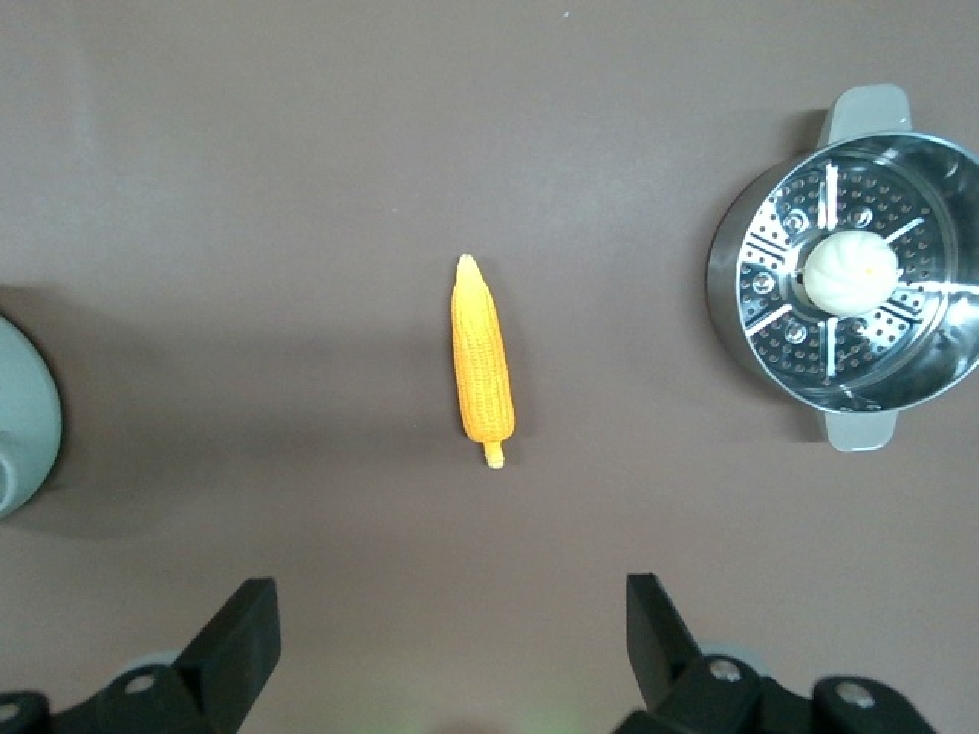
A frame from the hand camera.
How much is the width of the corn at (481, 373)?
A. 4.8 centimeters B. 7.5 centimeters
A
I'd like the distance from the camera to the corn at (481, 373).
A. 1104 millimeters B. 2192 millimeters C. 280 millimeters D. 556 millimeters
D
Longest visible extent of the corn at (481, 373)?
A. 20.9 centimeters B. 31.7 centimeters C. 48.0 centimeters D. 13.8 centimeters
A
